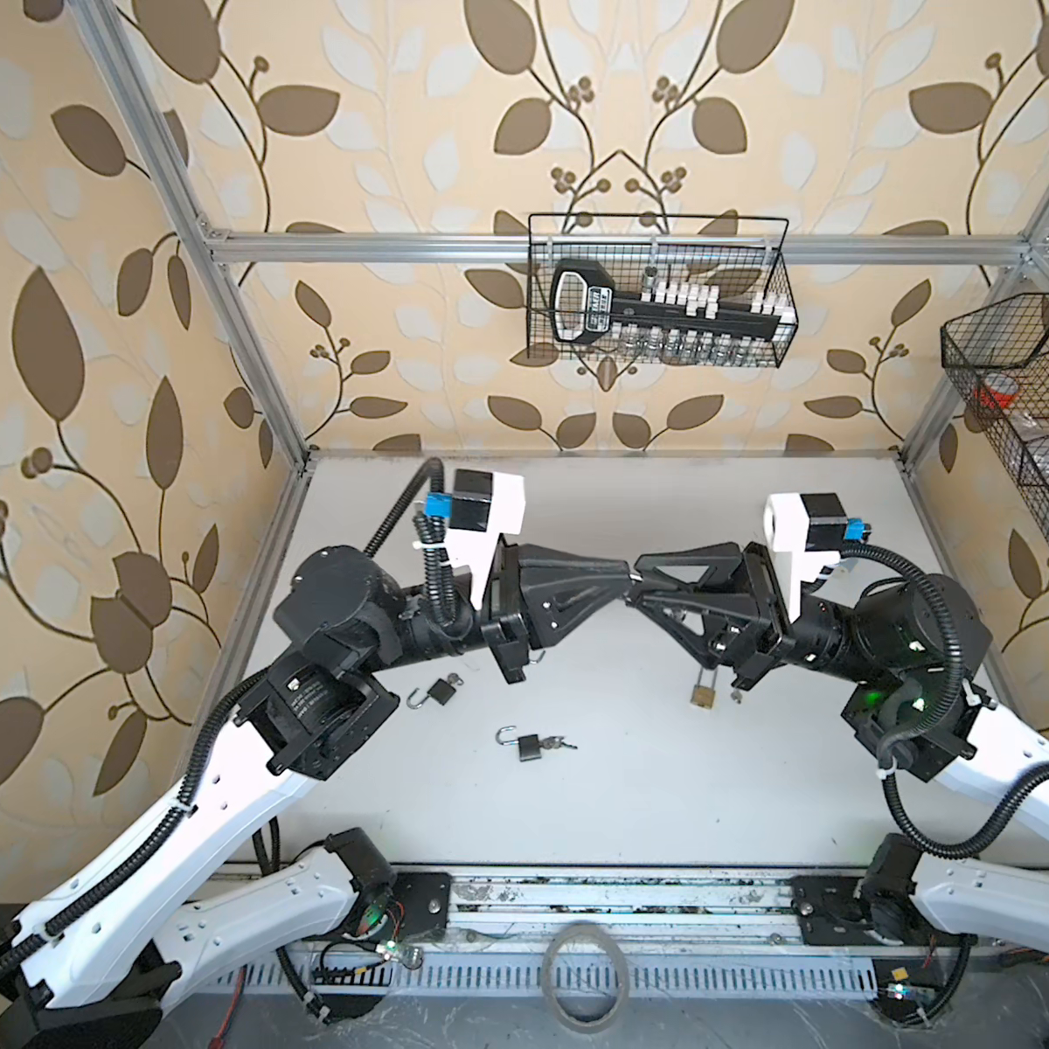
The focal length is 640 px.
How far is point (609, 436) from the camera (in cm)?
124.0
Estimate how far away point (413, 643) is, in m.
0.46
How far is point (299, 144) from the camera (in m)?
0.85
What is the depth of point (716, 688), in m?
0.93
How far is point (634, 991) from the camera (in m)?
0.71
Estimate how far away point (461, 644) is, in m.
0.46
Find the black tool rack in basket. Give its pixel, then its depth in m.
(585, 309), 0.866 m
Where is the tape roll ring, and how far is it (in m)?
(598, 933), 0.752 m
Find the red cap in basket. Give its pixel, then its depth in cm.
(998, 391), 89.0 cm
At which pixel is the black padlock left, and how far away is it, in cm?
(442, 690), 93.4 cm
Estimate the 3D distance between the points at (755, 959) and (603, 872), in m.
0.19
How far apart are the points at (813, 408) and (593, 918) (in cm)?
90.6
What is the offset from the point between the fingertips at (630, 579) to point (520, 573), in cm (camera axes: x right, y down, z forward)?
-8.0, -0.5, -1.8
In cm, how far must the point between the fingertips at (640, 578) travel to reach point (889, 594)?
17.2
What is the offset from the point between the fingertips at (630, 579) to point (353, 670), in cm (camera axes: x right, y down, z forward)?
-18.9, 5.7, -4.4
